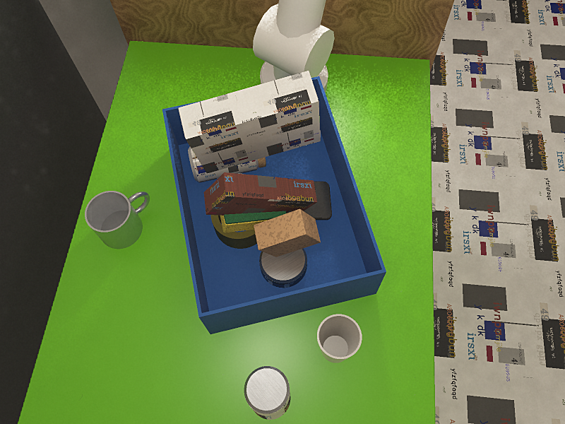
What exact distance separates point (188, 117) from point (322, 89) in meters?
0.28

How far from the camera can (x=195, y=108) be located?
2.806 ft

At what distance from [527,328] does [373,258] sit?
47.90 inches

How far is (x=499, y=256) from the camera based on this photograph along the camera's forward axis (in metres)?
1.94

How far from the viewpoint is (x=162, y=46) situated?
1.20 meters

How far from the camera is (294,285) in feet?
3.11

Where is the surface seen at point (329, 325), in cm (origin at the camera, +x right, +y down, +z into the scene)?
(7.6, 18.3, 86.1)

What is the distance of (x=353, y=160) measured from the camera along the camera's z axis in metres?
1.06

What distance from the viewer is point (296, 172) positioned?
3.455 feet

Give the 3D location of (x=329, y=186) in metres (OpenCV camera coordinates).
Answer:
(0.088, -0.048, 0.997)

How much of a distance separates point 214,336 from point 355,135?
1.599 ft

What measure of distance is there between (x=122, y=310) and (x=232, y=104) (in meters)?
0.41

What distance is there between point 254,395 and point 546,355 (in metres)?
1.40

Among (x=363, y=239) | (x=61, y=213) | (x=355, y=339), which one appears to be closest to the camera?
(x=355, y=339)

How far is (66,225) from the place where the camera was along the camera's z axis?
1.36m

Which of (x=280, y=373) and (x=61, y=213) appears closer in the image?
(x=280, y=373)

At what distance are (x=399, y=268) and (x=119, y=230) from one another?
0.50 meters

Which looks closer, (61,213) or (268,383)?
(268,383)

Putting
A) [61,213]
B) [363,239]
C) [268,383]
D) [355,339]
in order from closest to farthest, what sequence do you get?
[268,383], [355,339], [363,239], [61,213]

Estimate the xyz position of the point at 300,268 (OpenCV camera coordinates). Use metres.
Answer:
(0.031, 0.099, 0.930)

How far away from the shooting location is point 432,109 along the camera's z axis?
2.23 meters

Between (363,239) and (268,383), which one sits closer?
(268,383)

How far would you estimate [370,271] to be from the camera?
0.93m
